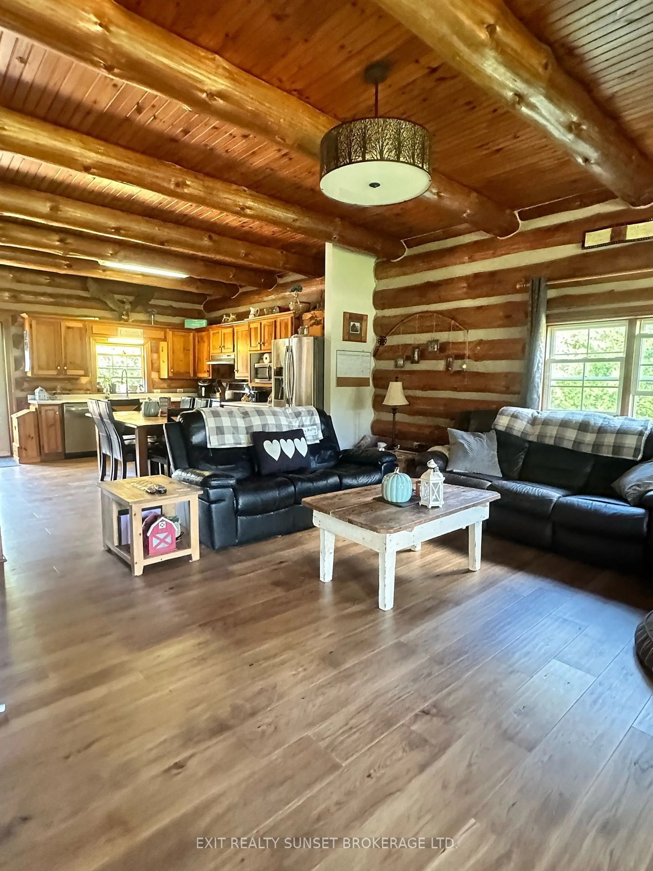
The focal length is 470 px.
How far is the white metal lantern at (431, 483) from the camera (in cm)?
293.9
